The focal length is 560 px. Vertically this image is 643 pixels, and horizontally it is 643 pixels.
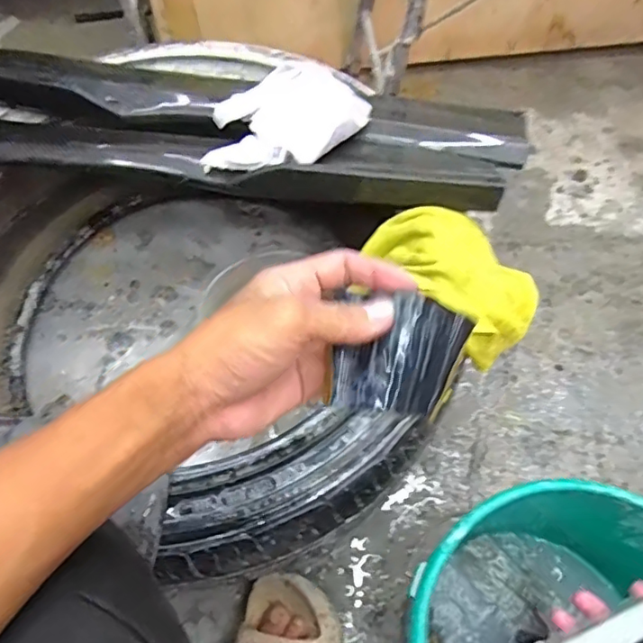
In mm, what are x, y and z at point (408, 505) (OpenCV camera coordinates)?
(114, 242, 735)

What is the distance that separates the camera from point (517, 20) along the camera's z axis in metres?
1.07

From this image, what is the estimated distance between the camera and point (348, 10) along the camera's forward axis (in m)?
1.03

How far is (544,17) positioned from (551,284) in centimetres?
55.2

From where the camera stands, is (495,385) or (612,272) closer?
(495,385)

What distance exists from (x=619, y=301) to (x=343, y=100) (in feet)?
1.85

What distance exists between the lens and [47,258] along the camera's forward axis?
2.918ft

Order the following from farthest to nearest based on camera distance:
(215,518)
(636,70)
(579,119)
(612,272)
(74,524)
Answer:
(636,70) > (579,119) > (612,272) > (215,518) > (74,524)

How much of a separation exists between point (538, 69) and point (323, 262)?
1045 millimetres

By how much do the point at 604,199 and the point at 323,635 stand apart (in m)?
0.83

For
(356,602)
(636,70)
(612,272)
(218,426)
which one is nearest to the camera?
(218,426)

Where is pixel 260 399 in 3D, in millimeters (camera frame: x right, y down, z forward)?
(-33, 43, 305)

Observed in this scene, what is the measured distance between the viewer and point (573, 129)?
105.0cm

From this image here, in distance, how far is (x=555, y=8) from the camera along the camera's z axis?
1068 mm

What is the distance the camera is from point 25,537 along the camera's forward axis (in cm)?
24.0

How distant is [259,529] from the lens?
1.572 feet

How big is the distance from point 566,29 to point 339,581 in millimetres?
1090

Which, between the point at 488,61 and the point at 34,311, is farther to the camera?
the point at 488,61

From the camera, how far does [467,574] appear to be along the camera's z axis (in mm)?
607

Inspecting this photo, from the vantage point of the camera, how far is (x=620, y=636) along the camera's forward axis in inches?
16.53

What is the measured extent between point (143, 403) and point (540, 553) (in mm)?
514

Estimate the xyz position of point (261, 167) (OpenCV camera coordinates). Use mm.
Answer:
(-64, -164, 600)

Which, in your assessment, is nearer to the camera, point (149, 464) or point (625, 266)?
point (149, 464)
